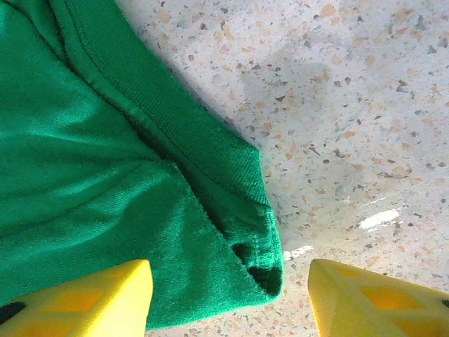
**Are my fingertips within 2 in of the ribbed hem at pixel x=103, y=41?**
no

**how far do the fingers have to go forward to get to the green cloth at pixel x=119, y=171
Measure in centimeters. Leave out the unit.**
2.6

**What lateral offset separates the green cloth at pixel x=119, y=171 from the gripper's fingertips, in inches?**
1.7 left

